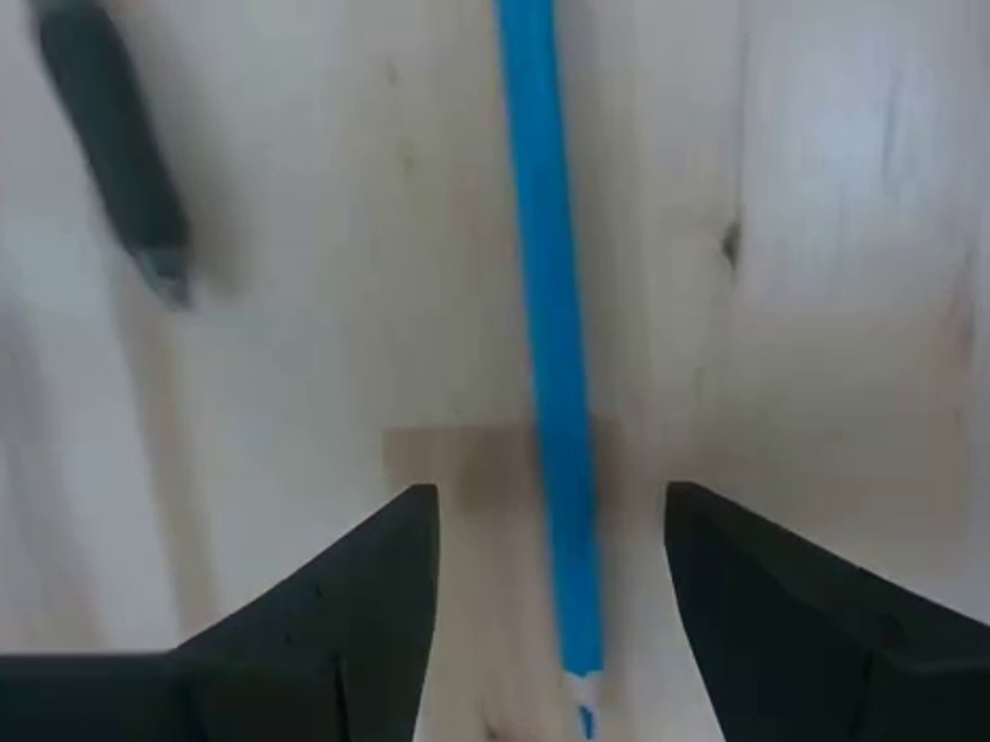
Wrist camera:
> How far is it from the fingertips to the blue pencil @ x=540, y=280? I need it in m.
0.035
